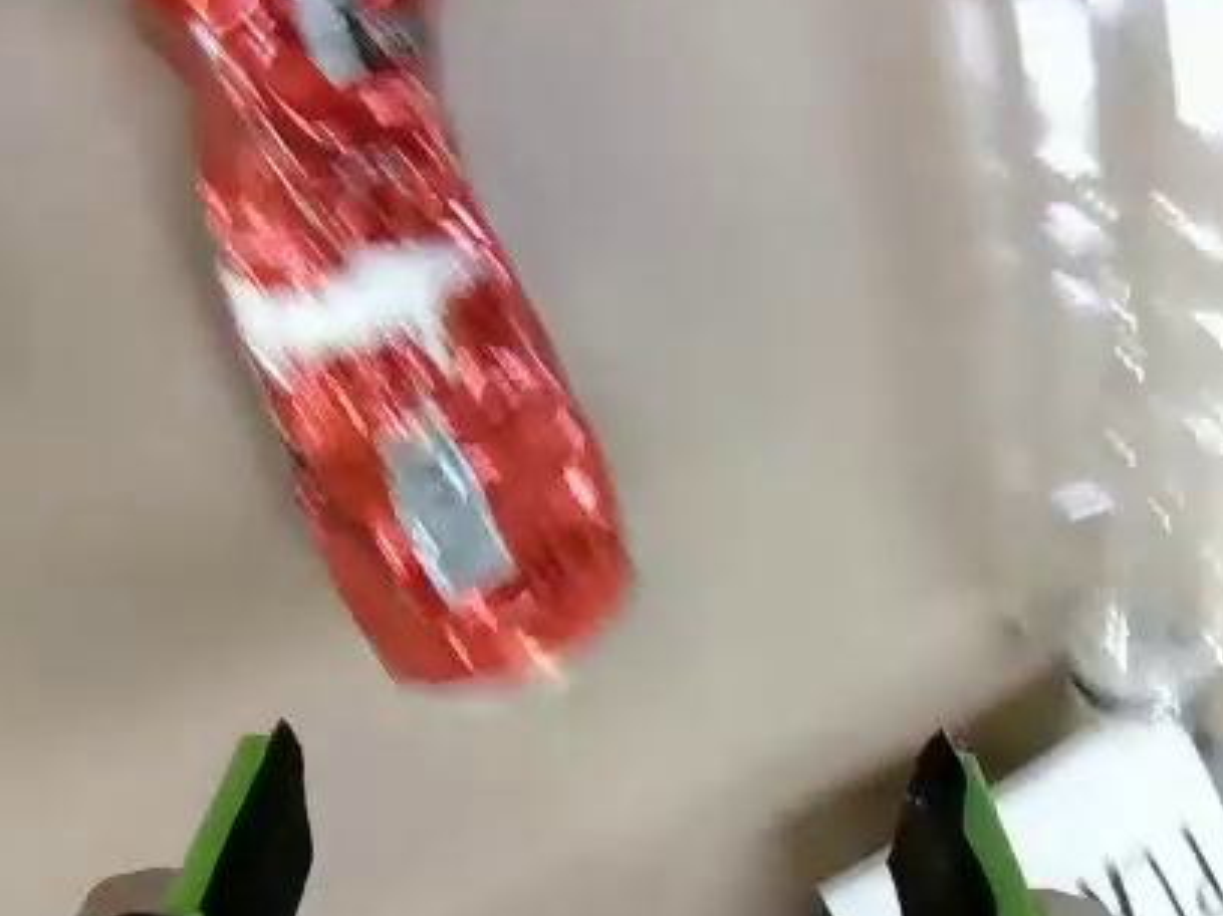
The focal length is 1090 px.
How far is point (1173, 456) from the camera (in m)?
0.303
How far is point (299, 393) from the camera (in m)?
0.169
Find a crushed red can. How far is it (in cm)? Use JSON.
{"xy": [450, 474], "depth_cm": 17.1}
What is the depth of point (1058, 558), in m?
0.298
